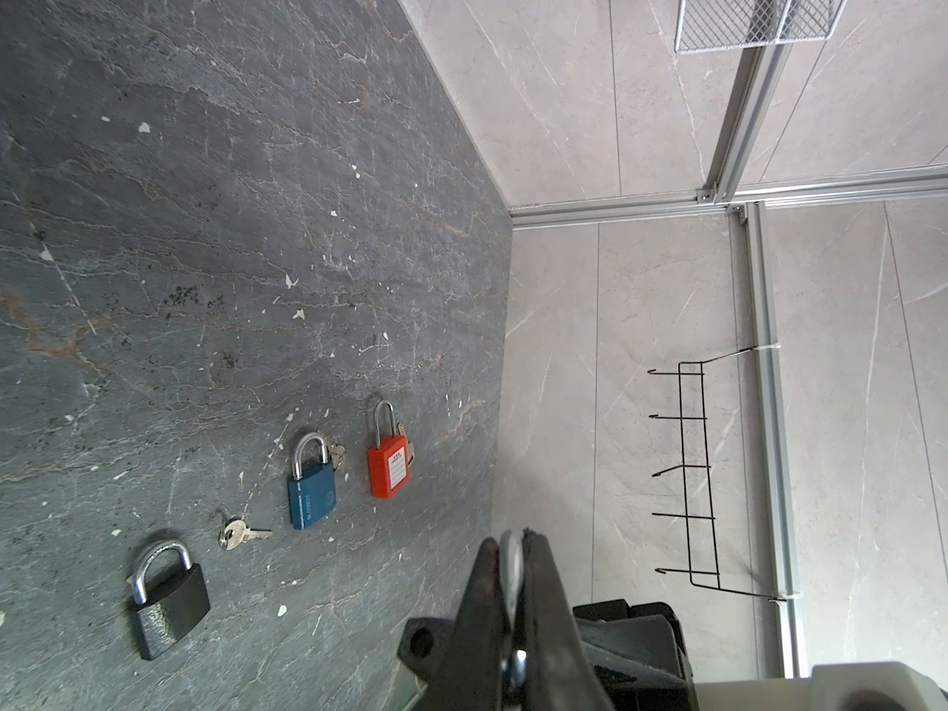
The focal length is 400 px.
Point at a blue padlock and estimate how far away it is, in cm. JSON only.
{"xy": [313, 484], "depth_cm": 30.2}
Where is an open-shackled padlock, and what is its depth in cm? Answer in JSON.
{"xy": [170, 608], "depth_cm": 20.9}
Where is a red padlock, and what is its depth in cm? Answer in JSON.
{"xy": [388, 460], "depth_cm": 38.2}
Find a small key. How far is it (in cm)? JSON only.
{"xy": [234, 534], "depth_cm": 25.3}
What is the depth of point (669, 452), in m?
0.713
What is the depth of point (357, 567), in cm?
37.0
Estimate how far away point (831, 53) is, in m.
0.499
